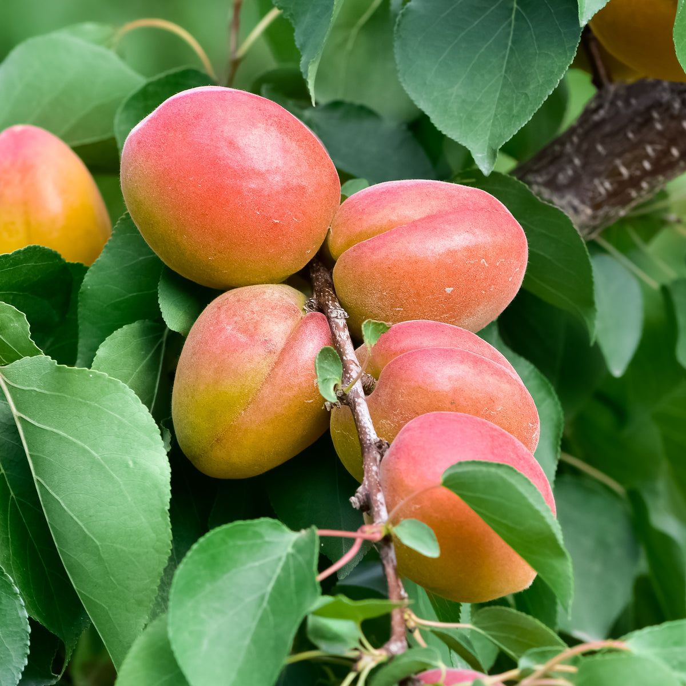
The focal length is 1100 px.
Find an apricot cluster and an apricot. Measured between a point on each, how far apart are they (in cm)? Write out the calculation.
Apricot cluster: pixel (385, 271), depth ~ 24.3 cm
Apricot: pixel (228, 186), depth ~ 24.1 cm
Gap across the image ~ 3.9 cm
Depth gap = 24.3 - 24.1 = 0.2 cm
Total distance = sqrt(gap across the image**2 + depth gap**2) = sqrt(3.9**2 + 0.2**2) = 3.9 cm
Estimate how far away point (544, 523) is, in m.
0.199
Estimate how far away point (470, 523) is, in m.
0.210
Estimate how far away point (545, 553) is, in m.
0.203
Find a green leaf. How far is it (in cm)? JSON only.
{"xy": [547, 249], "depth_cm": 31.0}
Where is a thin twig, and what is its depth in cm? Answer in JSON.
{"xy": [367, 445], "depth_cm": 22.1}
